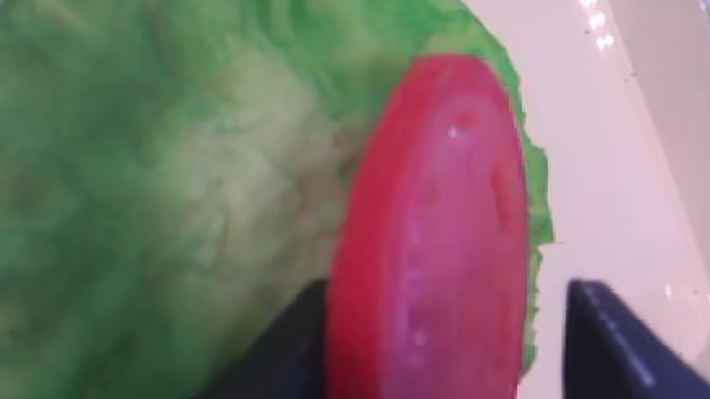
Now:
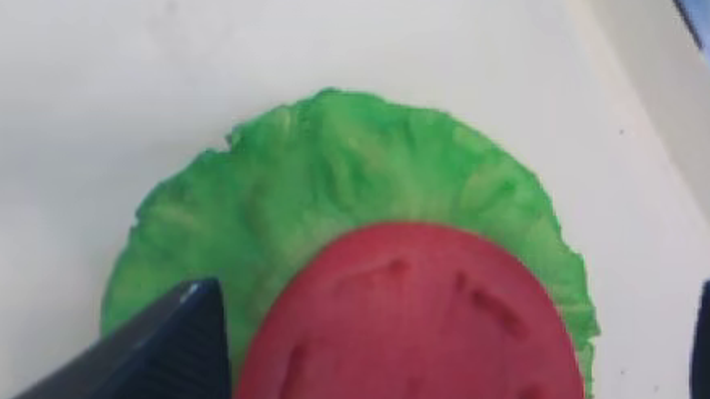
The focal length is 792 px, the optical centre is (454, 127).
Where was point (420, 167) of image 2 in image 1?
[375, 13]
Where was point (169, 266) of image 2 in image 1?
[38, 70]
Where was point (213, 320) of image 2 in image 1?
on the gripper
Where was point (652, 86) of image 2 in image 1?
out of view
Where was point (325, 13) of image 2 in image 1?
out of view
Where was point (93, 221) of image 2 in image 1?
out of view
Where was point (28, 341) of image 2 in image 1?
out of view
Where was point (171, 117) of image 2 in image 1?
out of view
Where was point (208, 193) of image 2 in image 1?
out of view
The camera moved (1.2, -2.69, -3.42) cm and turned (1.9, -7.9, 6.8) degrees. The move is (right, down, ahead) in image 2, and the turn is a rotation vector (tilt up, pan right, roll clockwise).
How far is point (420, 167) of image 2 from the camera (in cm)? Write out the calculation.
In image 1: (375, 13)
Lens distortion: small
Corrected for the turn = (375, 13) rotated by (-1.9, 7.9, -6.8) degrees = (473, 44)
Disparity in y = 44 - 167 = -123 px
Pixels from centre = 44 - 127 = -83 px
Depth = (focal length · move down - pixels from centre · move ahead) / disparity = (792 · (-2.69) - (-83) · (-3.42)) / (-123) = (-2130.48 - 283.86) / (-123) = -2414.34 / (-123) = 19.6 cm
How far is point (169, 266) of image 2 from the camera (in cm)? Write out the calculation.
In image 1: (38, 70)
Lens distortion: small
Corrected for the turn = (38, 70) rotated by (-1.9, 7.9, -6.8) degrees = (167, 139)
Disparity in y = 139 - 266 = -127 px
Pixels from centre = 139 - 127 = 12 px
Depth = (focal length · move down - pixels from centre · move ahead) / disparity = (792 · (-2.69) - 12 · (-3.42)) / (-127) = (-2130.48 - (-41.04)) / (-127) = -2089.44 / (-127) = 16.5 cm
